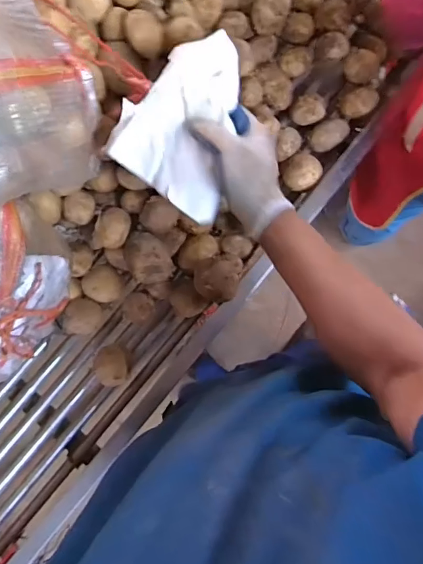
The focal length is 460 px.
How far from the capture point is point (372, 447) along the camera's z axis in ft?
1.07

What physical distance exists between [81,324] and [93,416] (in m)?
0.15

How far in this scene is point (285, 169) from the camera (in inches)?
28.50

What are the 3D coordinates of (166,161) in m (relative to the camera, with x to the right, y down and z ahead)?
(-0.053, -0.141, 0.537)

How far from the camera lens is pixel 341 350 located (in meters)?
0.48

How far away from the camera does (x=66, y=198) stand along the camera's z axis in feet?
2.23

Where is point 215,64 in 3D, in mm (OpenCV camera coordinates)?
(5, -251, 528)

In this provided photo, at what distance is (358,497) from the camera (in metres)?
0.26

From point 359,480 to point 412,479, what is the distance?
30mm

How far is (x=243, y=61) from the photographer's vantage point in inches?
28.44

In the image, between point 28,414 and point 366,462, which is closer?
point 366,462

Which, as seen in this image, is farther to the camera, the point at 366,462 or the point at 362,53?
the point at 362,53

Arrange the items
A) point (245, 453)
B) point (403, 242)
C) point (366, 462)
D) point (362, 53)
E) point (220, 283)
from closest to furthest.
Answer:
1. point (366, 462)
2. point (245, 453)
3. point (220, 283)
4. point (362, 53)
5. point (403, 242)

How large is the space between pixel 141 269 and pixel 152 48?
0.30 m

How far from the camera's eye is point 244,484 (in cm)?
30.4

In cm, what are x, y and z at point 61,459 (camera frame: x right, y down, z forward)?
(-23.3, 27.6, 72.2)

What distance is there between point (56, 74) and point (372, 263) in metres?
1.29

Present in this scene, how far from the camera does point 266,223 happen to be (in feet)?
1.60

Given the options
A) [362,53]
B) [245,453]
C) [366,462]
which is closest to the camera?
[366,462]

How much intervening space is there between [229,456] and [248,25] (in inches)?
25.31

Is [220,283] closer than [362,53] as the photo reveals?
Yes

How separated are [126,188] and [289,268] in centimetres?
30.7

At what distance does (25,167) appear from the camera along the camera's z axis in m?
0.50
